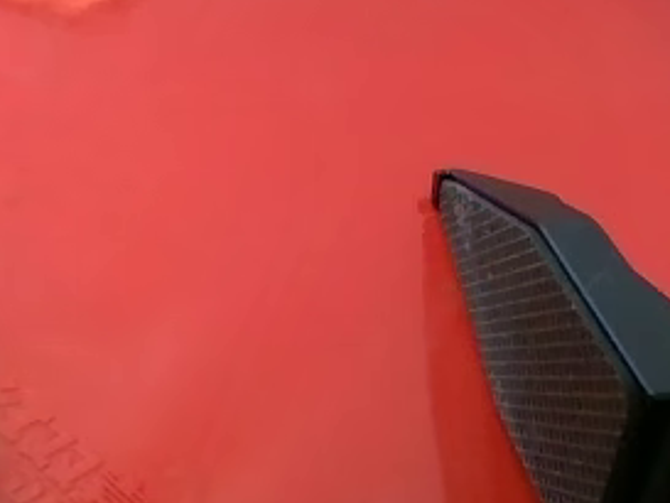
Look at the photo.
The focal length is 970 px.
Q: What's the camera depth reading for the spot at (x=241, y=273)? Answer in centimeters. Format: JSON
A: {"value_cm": 13.8}
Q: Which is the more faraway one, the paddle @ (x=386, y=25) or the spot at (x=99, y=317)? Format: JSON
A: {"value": "paddle @ (x=386, y=25)"}
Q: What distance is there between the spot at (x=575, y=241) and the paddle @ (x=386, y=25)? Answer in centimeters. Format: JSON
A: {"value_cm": 5.8}
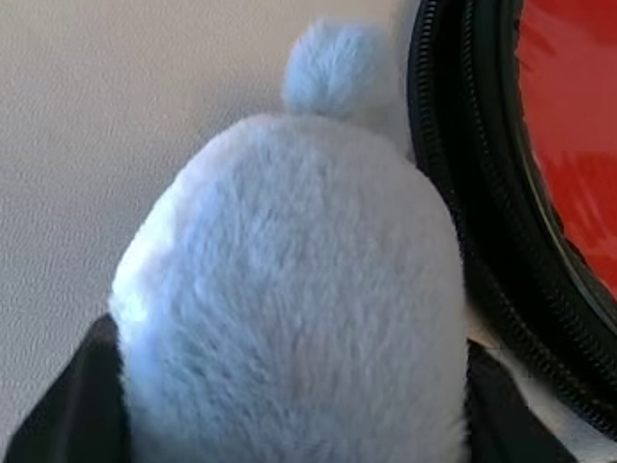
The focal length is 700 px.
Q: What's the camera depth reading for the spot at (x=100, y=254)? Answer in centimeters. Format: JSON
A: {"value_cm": 15.2}
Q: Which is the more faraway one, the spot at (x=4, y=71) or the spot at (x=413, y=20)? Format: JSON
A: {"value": "spot at (x=413, y=20)"}
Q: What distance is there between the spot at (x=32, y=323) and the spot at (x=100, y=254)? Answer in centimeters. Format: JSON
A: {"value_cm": 2.1}
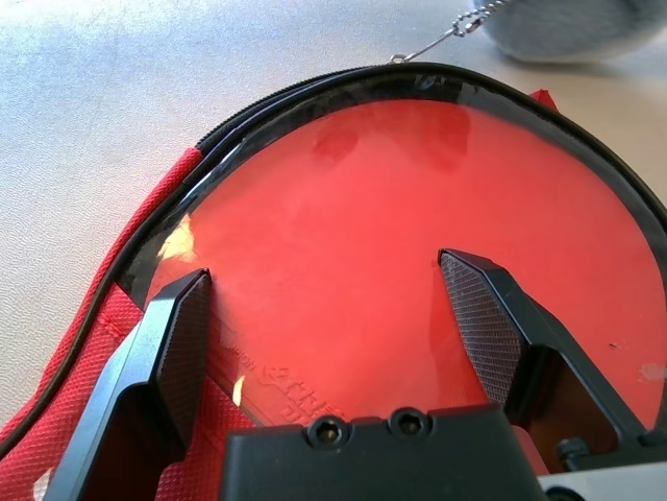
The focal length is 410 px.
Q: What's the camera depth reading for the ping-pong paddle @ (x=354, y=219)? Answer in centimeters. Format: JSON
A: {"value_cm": 14.7}
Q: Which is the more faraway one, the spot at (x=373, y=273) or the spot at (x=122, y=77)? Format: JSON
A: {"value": "spot at (x=122, y=77)"}
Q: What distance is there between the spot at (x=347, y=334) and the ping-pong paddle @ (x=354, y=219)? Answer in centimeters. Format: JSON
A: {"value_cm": 4.2}
